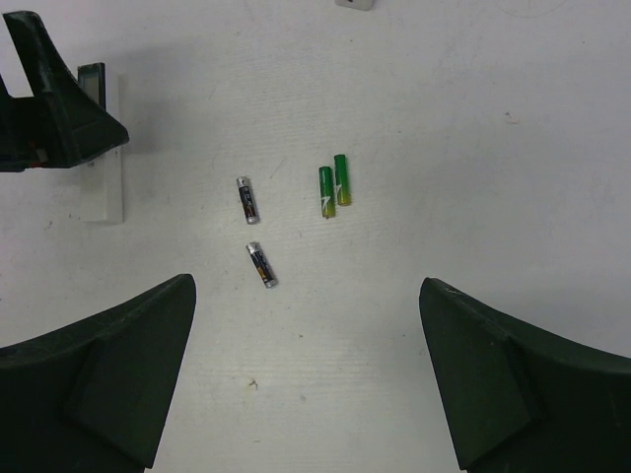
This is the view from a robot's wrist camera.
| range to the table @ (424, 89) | 33.0 cm |
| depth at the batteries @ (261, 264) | 33.8 cm |
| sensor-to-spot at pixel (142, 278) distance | 36.8 cm |
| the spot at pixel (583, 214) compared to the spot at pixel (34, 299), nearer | The spot at pixel (583, 214) |
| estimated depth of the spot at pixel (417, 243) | 32.4 cm |
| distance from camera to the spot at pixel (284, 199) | 34.7 cm |
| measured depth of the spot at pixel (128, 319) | 9.6 cm |
